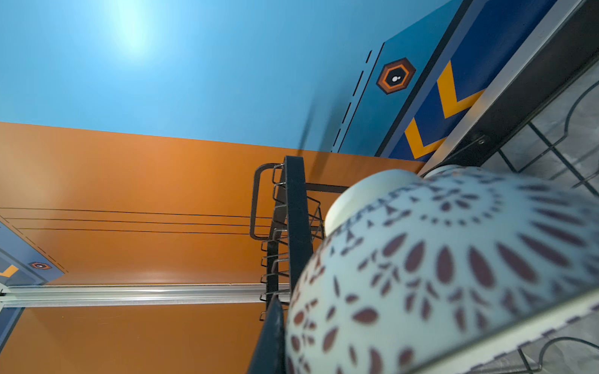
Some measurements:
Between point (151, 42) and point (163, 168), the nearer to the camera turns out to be point (151, 42).
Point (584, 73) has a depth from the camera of 20.2 centimeters.
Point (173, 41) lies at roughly 26.0 centimeters from the camera.
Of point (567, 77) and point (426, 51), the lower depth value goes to point (567, 77).
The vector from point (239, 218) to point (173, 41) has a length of 35.4 centimeters.
